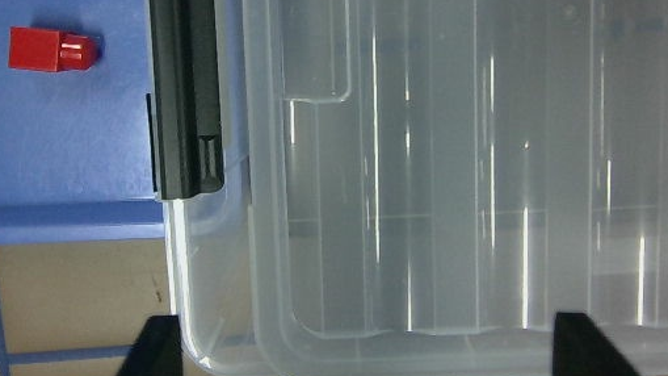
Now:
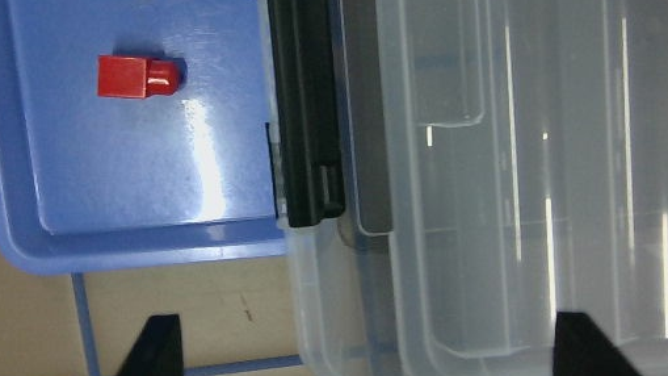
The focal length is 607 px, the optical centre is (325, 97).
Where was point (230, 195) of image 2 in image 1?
[145, 174]
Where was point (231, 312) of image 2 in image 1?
[142, 292]
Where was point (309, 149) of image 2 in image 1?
[185, 120]
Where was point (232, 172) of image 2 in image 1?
[147, 151]
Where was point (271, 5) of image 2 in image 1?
out of view
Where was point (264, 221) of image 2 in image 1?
hidden
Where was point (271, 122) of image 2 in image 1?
[151, 93]
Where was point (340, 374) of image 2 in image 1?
[212, 350]
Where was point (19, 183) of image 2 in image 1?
out of view
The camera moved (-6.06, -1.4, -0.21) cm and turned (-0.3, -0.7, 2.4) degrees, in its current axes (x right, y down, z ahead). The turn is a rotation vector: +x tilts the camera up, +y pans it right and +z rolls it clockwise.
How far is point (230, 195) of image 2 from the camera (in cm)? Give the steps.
Same point in image 1: (145, 174)
Lens distortion: small
Corrected for the turn = (145, 174) rotated by (0.3, 0.7, -2.4) degrees = (156, 178)
Disparity in x = 156 - 230 = -74 px
Pixels from centre = 156 - 325 = -169 px
Depth = (focal length * move right - pixels from centre * move ahead) / disparity = (607 * (-6.06) - (-169) * (-0.21)) / (-74) = (-3678.42 - 35.49) / (-74) = -3713.91 / (-74) = 50.2 cm
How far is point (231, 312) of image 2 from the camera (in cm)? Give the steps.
Same point in image 1: (142, 292)
Lens distortion: small
Corrected for the turn = (142, 292) rotated by (0.3, 0.7, -2.4) degrees = (159, 295)
Disparity in x = 159 - 231 = -72 px
Pixels from centre = 159 - 325 = -166 px
Depth = (focal length * move right - pixels from centre * move ahead) / disparity = (607 * (-6.06) - (-166) * (-0.21)) / (-72) = (-3678.42 - 34.86) / (-72) = -3713.28 / (-72) = 51.6 cm
